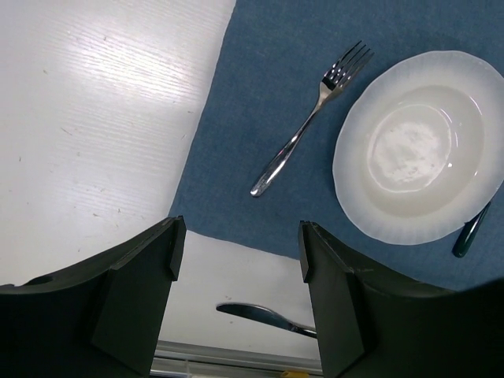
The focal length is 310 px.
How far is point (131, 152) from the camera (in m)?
0.321
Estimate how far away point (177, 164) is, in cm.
33.2
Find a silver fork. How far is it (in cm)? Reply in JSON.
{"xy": [357, 55], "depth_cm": 31.3}
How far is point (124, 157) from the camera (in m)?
0.322
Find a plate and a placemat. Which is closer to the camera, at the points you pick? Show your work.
Plate: at (419, 163), depth ≈ 35.9 cm
Placemat: at (280, 45), depth ≈ 30.0 cm
Depths: 30.0 < 35.9
Answer: placemat
